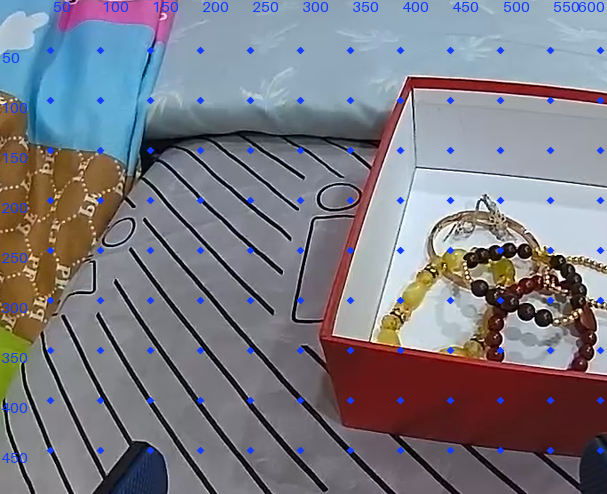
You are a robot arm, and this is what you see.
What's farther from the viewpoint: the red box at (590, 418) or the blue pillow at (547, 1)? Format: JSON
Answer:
{"value": "blue pillow"}
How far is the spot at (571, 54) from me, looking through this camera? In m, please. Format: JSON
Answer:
{"value_m": 0.352}
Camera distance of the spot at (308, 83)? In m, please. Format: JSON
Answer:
{"value_m": 0.358}
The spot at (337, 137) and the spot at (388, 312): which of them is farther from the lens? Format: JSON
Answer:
{"value": "spot at (337, 137)"}
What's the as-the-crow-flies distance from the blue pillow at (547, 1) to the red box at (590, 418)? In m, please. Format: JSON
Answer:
{"value_m": 0.406}
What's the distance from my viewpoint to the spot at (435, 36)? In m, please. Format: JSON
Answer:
{"value_m": 0.386}
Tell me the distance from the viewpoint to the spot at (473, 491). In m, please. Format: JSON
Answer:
{"value_m": 0.188}
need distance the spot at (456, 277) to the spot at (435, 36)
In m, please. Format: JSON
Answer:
{"value_m": 0.219}
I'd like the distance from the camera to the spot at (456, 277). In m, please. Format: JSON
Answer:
{"value_m": 0.258}
